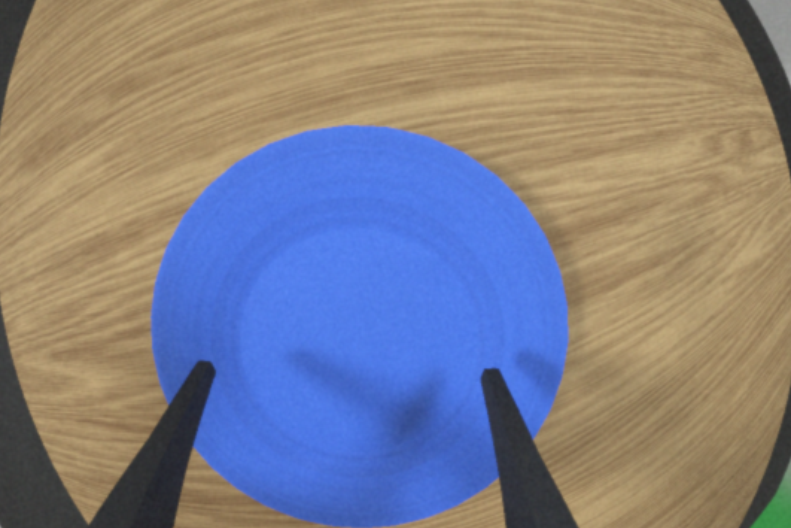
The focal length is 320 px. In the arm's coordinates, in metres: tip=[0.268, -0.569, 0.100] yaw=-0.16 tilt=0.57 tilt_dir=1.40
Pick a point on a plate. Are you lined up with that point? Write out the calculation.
Plate: pixel (358, 322)
Where the gripper would land: (348, 355)
Gap right in the image ≈ 0.005 m
Gap up in the image ≈ 0.016 m
Image right, in the arm's axes = (cos(yaw), sin(yaw)) = (cos(-0.16), sin(-0.16)) = (0.987, -0.159)
Image up, in the arm's axes = (-sin(yaw), cos(yaw)) = (0.159, 0.987)
Move = gap right × image right + gap up × image up = 0.005 × (0.987, -0.159) + 0.016 × (0.159, 0.987) = (0.007, 0.015) m
New position = tip + move = (0.268, -0.569) + (0.007, 0.015) = (0.275, -0.554) m
Distance to move = √(0.007² + 0.015²) = 0.017 m
Lined up (within 0.02 m)? 0.017 < 0.02, so yes
